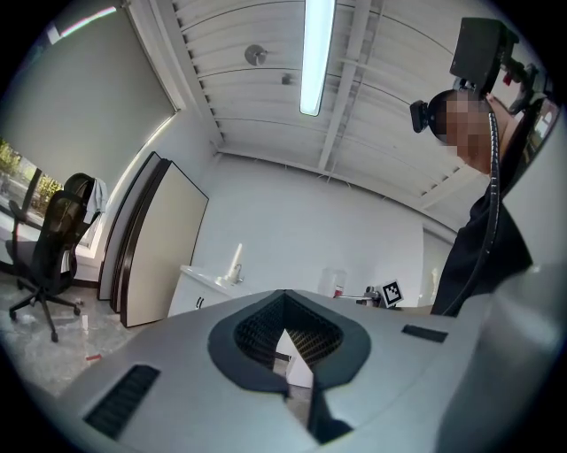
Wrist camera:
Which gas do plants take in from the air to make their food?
Carbon dioxide
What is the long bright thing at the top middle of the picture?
A ceiling light
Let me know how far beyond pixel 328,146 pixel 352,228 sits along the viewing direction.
0.39 m
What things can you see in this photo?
I can see an office chair, large panels leaning on a wall, a white cabinet-like unit, a ceiling light, a window with a shade, a black-and-white square marker and a person wearing head-mounted gear.
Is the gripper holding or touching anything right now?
I can't tell for sure, but a small white angular piece shows in the dark opening at the front of the device.
